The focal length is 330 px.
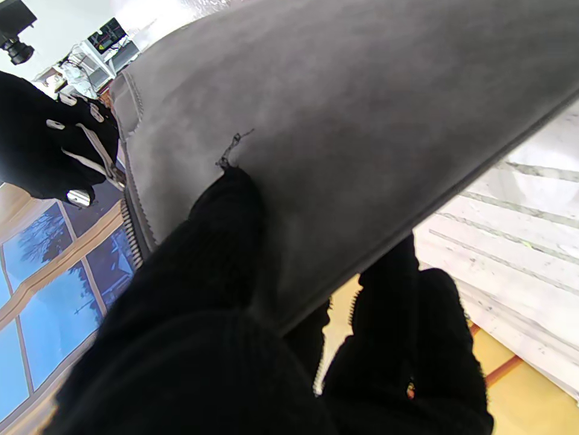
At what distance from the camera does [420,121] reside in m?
0.116

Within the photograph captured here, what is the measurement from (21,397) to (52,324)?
147 mm

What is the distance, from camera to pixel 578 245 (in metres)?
0.250

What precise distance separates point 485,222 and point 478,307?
0.223m

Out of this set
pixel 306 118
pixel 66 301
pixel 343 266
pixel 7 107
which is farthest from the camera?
pixel 66 301

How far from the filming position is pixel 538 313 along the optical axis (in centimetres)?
36.5

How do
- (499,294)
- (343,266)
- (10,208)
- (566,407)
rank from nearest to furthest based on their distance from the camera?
(343,266), (499,294), (566,407), (10,208)

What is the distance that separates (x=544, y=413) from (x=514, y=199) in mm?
386

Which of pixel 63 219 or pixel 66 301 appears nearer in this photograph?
pixel 66 301

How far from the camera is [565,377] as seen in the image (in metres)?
0.438

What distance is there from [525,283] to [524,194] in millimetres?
140

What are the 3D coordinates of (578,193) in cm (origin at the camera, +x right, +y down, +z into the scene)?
(17.4, -1.4, 21.6)

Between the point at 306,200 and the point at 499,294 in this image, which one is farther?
the point at 499,294

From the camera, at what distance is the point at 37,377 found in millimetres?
618

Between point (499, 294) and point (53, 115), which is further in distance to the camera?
point (499, 294)

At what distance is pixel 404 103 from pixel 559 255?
23.7 cm

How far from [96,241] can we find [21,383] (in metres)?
0.335

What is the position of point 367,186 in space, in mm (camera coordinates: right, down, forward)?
(25, -10, 111)

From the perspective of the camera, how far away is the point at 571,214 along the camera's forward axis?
233mm

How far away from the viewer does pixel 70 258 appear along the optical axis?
0.777m

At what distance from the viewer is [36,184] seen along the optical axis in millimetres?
234

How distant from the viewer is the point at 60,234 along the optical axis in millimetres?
839

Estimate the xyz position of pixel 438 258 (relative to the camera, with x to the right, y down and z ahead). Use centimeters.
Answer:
(19.2, 5.3, 44.9)
